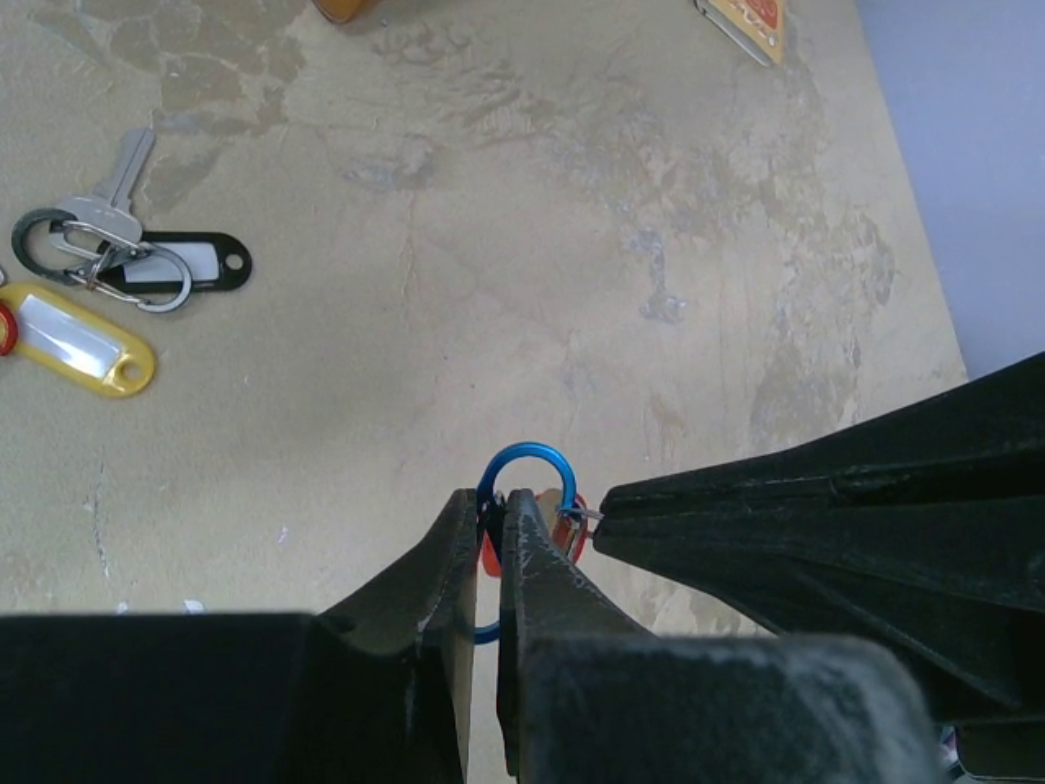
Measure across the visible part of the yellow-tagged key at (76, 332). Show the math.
Actual span ≈ 2.1 cm
Endpoints: (57, 371), (87, 311)
Span in the image = √((87 − 57)² + (371 − 311)²) = 67 px
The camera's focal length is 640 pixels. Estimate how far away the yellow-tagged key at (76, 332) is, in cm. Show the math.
Distance = focal length × actual span ÷ span in the image = 640 × 2.1 ÷ 67 = 20.1 cm
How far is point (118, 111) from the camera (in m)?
0.22
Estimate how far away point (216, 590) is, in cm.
22.2
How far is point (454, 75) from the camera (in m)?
0.30
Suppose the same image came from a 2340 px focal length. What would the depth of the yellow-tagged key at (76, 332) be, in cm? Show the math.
Distance = focal length × actual span ÷ span in the image = 2340 × 2.1 ÷ 67 = 73.3 cm
